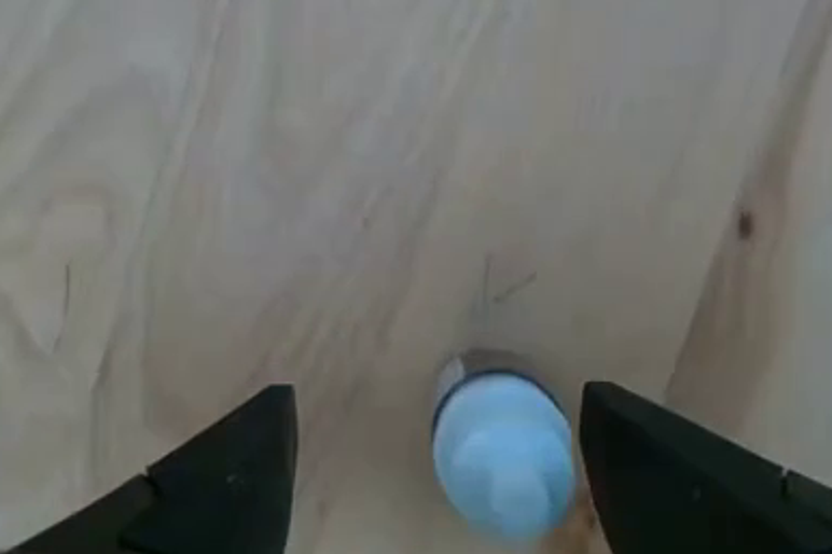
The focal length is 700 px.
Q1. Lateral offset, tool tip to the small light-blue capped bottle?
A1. right 0.5 centimeters

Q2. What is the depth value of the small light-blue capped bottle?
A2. 8.0 centimeters

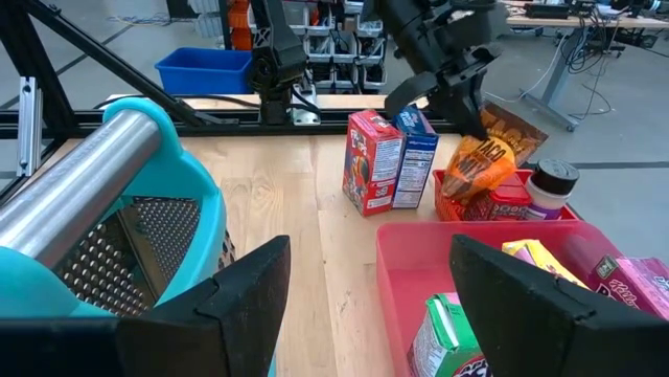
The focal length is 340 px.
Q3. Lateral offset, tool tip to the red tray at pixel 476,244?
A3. right 2.9 centimeters

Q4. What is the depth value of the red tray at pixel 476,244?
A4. 9.5 centimeters

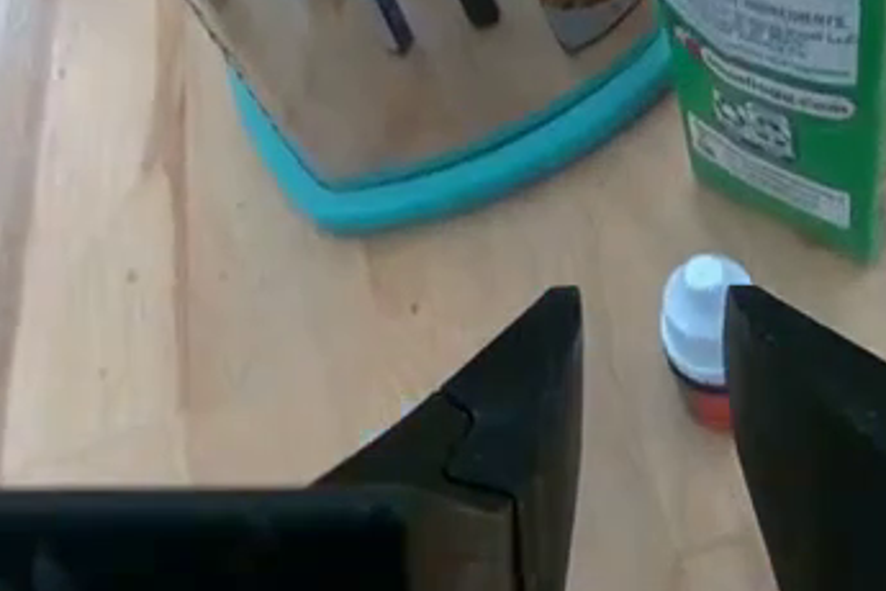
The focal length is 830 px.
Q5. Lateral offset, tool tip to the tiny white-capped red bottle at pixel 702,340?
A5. right 1.0 centimeters

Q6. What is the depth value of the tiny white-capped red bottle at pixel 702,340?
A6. 13.1 centimeters

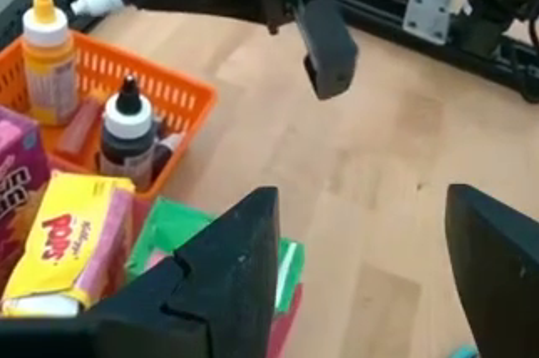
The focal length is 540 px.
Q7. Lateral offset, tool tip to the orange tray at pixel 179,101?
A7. left 11.1 centimeters

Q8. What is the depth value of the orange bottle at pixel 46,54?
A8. 36.5 centimeters

